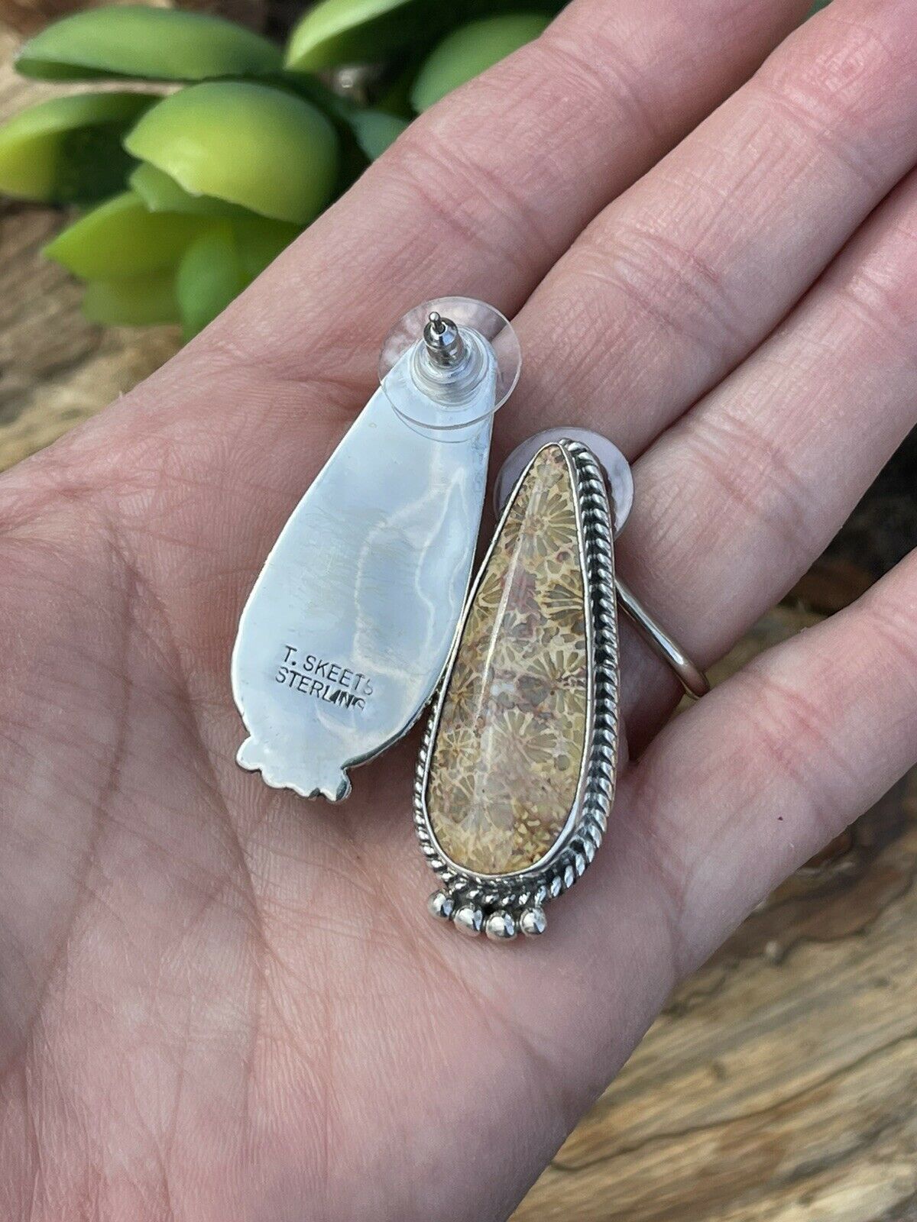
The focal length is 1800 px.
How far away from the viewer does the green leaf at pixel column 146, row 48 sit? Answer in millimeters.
Roughly 175mm.

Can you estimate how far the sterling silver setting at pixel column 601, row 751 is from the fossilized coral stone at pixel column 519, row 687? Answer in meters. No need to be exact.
Roughly 0.01m.

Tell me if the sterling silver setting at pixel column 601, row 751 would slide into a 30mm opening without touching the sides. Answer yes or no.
Yes.

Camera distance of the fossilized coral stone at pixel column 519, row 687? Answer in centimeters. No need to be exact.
Roughly 16cm.

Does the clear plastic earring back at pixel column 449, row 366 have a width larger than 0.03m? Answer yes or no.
No.

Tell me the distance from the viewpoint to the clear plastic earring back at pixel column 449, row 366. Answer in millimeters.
Roughly 164mm.

